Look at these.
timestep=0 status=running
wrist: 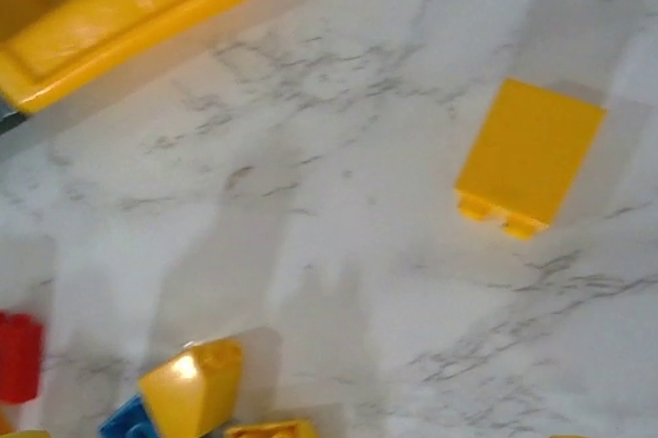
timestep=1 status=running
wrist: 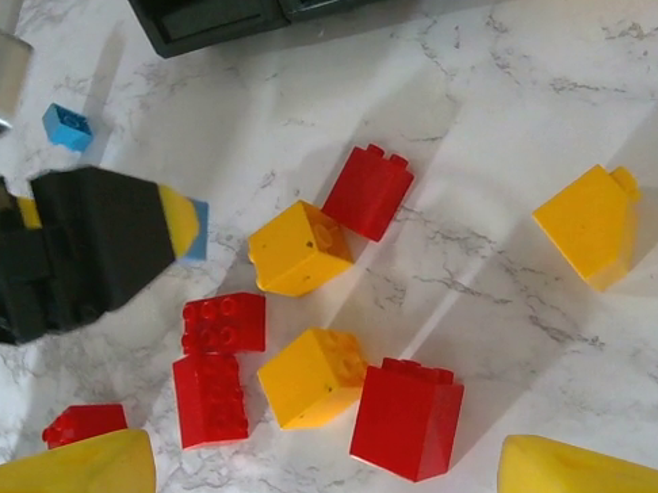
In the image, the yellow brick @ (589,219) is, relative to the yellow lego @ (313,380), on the right.
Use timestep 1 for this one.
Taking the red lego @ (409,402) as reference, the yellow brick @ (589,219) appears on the right side in the photo.
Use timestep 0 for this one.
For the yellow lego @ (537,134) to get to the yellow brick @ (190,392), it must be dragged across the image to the left.
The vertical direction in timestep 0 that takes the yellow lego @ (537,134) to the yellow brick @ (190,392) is down.
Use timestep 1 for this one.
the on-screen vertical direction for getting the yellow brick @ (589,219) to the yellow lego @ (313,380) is down
